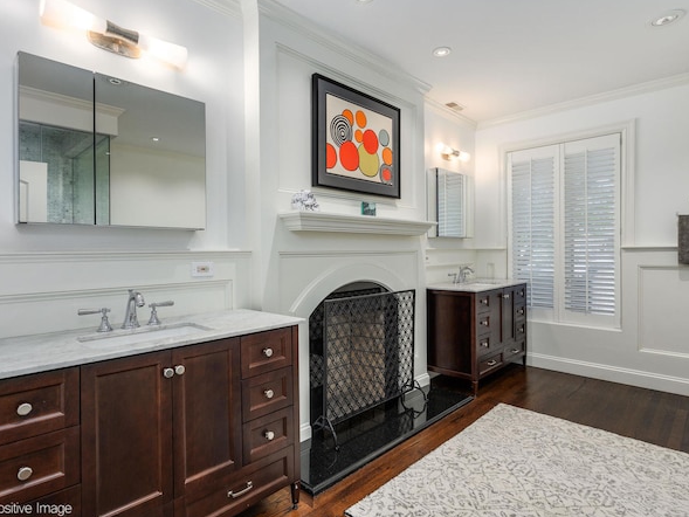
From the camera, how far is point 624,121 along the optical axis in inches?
152

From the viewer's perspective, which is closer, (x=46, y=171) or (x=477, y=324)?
(x=46, y=171)

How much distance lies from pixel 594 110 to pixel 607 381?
2638 millimetres

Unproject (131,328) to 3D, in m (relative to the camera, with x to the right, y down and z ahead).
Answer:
(-0.98, 0.32, 1.85)

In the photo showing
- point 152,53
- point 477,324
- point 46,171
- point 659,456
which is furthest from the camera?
point 477,324

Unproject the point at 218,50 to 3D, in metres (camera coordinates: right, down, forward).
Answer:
(-0.75, -1.24, 2.38)

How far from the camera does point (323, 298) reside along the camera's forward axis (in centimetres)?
278

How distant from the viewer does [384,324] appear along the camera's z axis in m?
3.26

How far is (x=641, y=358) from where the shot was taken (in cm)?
381

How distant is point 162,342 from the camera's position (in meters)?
1.56

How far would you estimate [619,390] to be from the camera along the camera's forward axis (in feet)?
12.2

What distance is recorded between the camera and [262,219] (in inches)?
95.2

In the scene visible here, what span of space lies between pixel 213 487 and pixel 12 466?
74cm

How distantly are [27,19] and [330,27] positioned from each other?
1.71 meters

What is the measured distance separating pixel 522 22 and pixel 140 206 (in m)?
2.65

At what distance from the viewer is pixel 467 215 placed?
181 inches

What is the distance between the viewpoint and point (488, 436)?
2.77 m

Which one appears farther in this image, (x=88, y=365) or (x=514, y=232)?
(x=514, y=232)

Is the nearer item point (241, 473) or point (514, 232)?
point (241, 473)

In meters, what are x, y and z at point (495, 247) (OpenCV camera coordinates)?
(1.72, -0.13, 4.66)

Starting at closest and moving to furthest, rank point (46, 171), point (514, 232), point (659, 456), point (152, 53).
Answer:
point (46, 171) → point (152, 53) → point (659, 456) → point (514, 232)

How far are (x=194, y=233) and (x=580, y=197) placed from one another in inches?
147

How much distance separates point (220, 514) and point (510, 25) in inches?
129
